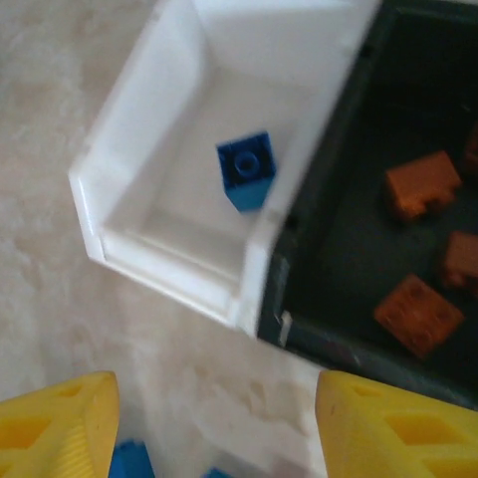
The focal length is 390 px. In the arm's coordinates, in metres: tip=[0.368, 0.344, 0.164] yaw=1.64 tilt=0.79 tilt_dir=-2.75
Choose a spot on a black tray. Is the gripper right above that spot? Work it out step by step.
Black tray: at (345, 239)
Spot straight below the gripper: (294, 371)
Error right in the image: about 0.035 m
Error up in the image: about 0.077 m
Image right, in the arm's axes = (cos(yaw), sin(yaw)) = (cos(1.64), sin(1.64)) = (-0.069, 0.998)
Image up, in the arm's axes = (-sin(yaw), cos(yaw)) = (-0.998, -0.069)
Move = error right * image right + error up * image up = 0.035 * (-0.069, 0.998) + 0.077 * (-0.998, -0.069) = (-0.079, 0.030) m
Target = tip + move = (0.368, 0.344) + (-0.079, 0.030) = (0.289, 0.374) m
Length of the move = sqrt((-0.079)^2 + 0.030^2) = 0.085 m
Lined up (within 0.02 m)? 0.085 >= 0.02, so no
